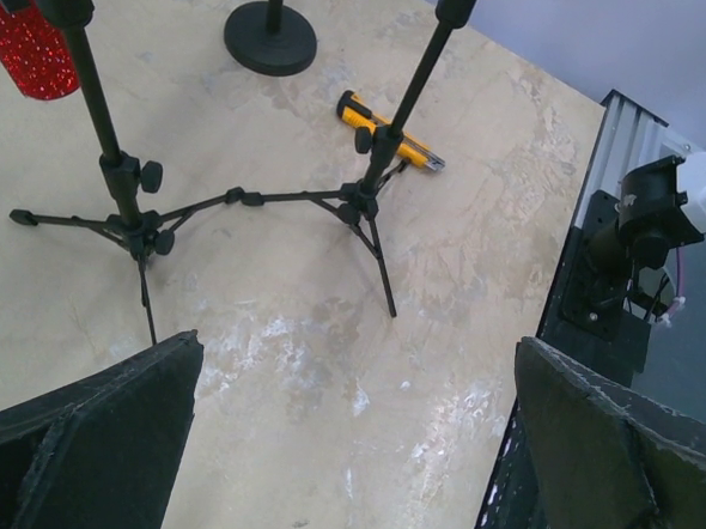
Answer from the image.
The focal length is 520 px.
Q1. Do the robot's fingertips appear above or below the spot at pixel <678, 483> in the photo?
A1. above

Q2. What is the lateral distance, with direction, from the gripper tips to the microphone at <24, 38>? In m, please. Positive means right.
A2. -0.190

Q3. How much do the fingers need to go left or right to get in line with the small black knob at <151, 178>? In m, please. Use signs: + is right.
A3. -0.149

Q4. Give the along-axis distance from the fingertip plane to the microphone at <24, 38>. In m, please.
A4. 0.197

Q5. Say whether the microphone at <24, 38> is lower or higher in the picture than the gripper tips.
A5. higher

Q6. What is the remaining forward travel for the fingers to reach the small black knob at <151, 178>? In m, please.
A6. 0.190

